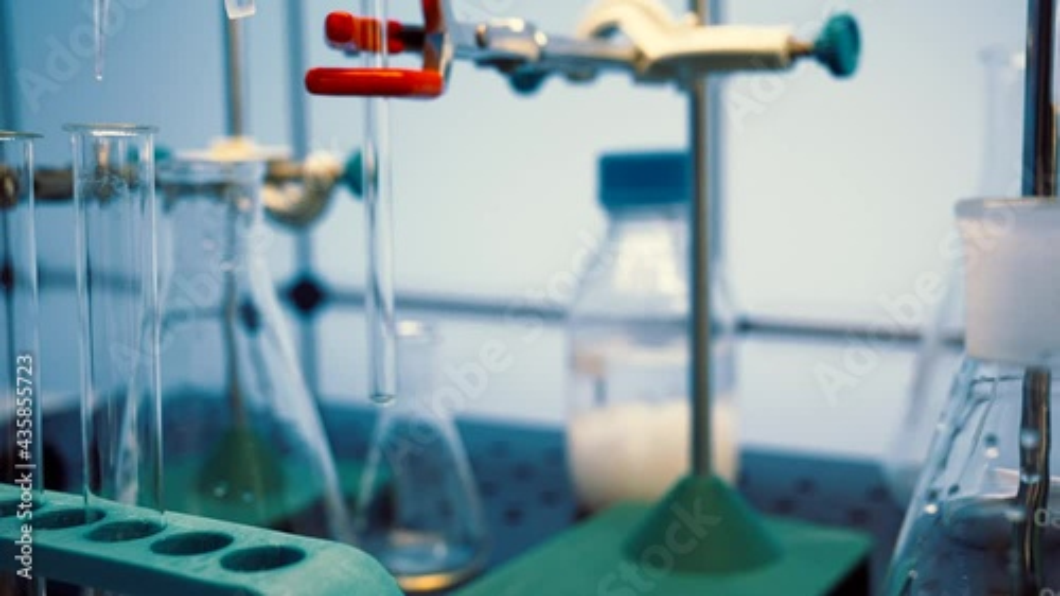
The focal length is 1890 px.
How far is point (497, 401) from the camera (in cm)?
115.0
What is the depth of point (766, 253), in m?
1.13
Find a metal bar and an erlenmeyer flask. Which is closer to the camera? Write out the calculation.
Metal bar: pixel (1033, 482), depth ≈ 64.5 cm
Erlenmeyer flask: pixel (950, 306), depth ≈ 91.8 cm
Depths: 64.5 < 91.8
Closer: metal bar
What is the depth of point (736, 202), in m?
1.12
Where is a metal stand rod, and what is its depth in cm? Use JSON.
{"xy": [234, 75], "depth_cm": 92.7}
